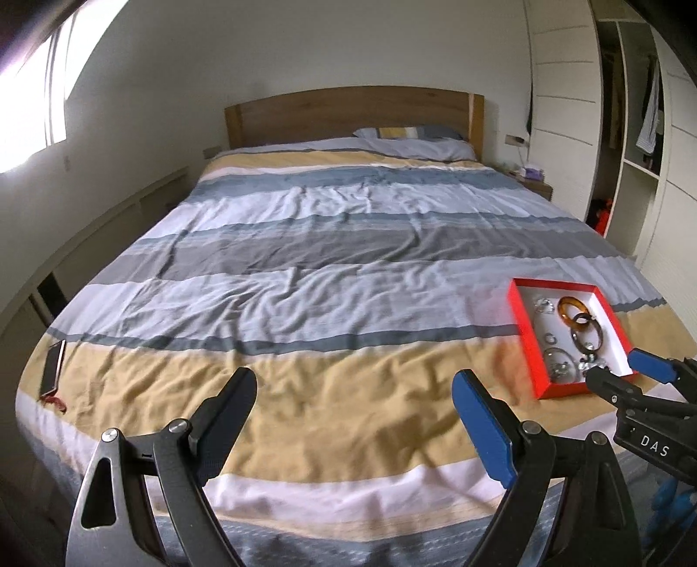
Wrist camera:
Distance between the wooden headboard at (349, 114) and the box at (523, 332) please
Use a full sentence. The actual distance between the wooden headboard at (349, 114) and the box at (523, 332) is close to 1771mm.
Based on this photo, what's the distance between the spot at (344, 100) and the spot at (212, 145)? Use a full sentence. The real-world distance between the spot at (344, 100) and the spot at (212, 145) is approximately 1052mm.
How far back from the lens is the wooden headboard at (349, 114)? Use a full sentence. The camera's distance to the wooden headboard at (349, 114) comes out to 1514mm.
